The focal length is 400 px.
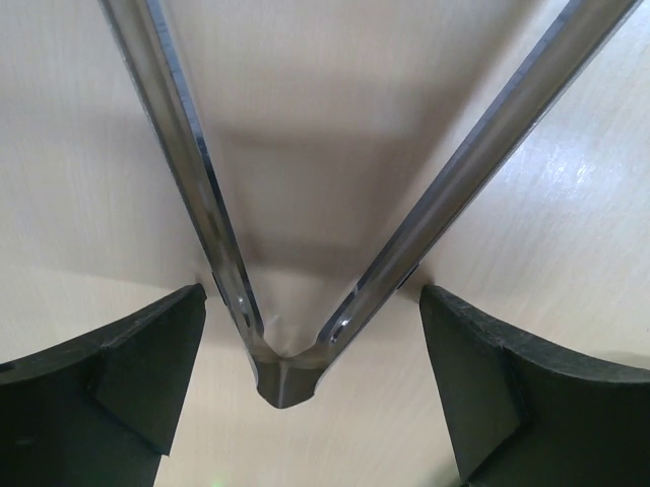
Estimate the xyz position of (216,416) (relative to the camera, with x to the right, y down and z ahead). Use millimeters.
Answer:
(-58, 87, 206)

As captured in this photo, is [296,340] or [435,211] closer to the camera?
[435,211]

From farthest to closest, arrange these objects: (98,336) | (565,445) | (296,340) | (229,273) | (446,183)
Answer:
1. (296,340)
2. (229,273)
3. (446,183)
4. (98,336)
5. (565,445)

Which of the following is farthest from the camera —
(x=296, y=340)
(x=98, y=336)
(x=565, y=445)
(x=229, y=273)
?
(x=296, y=340)

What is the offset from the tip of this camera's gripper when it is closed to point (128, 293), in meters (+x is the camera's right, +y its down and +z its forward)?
(-0.072, 0.001, 0.005)

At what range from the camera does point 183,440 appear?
223mm

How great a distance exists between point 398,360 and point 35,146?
6.02 inches

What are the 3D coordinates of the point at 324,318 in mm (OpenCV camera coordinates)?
(-1, 27, 158)

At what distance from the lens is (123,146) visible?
0.118m

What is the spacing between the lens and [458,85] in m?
0.103

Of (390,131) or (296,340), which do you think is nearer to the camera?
(390,131)

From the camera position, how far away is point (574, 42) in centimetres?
9.4

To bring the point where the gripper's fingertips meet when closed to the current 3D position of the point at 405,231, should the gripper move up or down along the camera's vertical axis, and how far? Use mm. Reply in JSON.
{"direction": "up", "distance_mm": 22}

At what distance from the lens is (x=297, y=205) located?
12.7 cm

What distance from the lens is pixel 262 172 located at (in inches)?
4.77

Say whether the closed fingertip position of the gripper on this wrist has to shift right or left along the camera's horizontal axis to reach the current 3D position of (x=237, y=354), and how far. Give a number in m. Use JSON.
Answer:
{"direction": "left", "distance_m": 0.034}

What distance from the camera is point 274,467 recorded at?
0.777 feet

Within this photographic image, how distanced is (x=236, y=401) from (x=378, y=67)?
0.543 ft

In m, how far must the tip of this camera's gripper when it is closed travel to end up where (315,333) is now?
0.023

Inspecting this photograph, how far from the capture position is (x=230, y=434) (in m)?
0.216

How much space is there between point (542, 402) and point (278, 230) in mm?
91

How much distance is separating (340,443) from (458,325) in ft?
0.460

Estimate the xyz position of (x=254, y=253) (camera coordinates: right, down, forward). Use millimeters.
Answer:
(-26, 1, 140)

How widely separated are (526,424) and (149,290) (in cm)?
13.4

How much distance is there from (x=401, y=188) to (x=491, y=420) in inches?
2.67

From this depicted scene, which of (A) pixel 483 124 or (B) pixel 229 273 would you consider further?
(B) pixel 229 273

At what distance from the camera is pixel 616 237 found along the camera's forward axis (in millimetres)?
129
